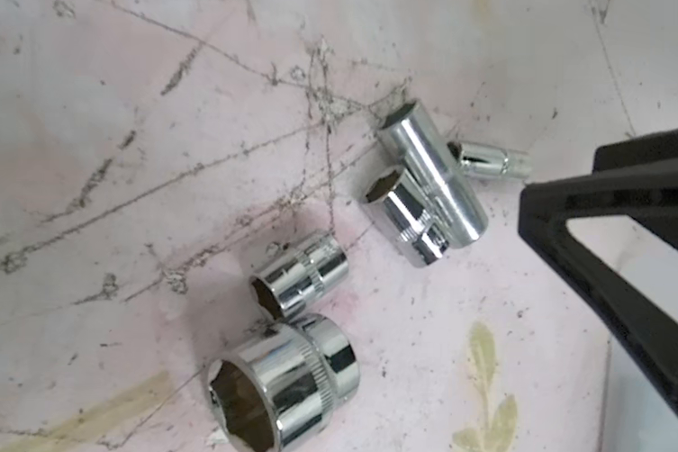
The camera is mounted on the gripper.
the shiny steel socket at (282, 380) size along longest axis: 1.7 inches.
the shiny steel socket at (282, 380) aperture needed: 1.1 inches.
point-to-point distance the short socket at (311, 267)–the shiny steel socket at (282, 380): 1.4 inches.
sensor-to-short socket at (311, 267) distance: 6.8 inches.
